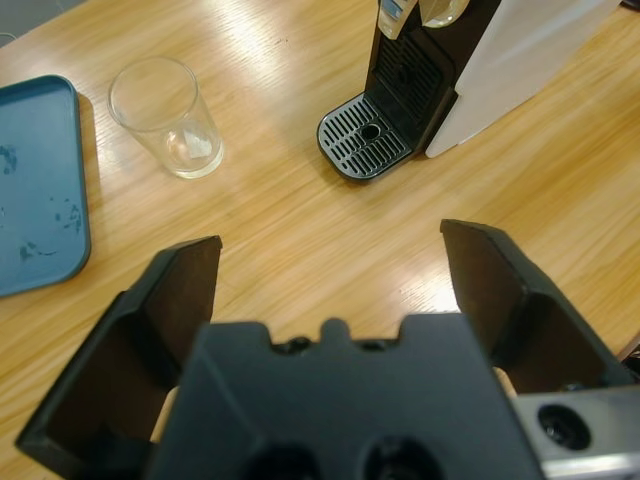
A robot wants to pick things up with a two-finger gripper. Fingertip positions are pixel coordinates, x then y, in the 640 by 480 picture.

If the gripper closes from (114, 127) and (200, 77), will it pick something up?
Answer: Yes

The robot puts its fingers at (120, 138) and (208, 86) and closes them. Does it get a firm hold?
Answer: Yes

